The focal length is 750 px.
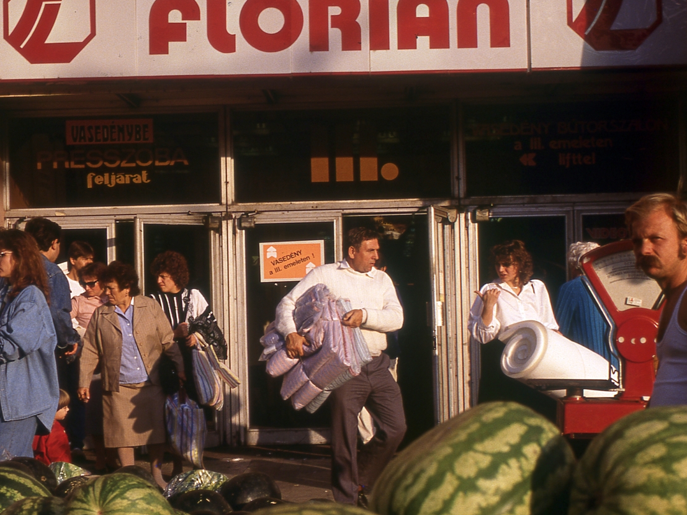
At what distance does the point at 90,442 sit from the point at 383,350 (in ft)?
12.3

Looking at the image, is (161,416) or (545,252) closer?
(161,416)

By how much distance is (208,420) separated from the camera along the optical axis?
316 inches

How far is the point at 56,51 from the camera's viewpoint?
7.05m

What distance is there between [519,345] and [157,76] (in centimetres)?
473

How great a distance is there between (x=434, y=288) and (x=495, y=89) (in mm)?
2118

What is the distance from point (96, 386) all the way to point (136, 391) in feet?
3.14

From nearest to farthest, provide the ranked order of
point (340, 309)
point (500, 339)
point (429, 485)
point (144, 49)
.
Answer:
point (429, 485) < point (500, 339) < point (340, 309) < point (144, 49)

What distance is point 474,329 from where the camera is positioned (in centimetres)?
580

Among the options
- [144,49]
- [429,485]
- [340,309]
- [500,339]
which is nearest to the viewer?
[429,485]

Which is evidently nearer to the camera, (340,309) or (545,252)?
(340,309)

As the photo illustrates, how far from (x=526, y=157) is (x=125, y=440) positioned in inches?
188

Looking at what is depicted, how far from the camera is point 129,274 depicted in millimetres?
6196

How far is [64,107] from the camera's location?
314 inches

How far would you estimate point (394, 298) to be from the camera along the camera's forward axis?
5.85 meters

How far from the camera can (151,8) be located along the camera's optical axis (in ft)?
23.0

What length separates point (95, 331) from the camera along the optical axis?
616 centimetres

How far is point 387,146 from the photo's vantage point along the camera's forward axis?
312 inches

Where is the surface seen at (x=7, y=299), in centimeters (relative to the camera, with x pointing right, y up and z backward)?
(-213, -27, -479)

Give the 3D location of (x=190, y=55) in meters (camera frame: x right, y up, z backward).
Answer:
(-1.43, 1.88, -7.02)

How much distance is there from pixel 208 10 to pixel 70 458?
14.0 feet

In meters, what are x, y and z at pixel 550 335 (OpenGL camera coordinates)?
(1.00, -0.38, -3.62)

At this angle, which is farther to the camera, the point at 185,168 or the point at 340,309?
the point at 185,168
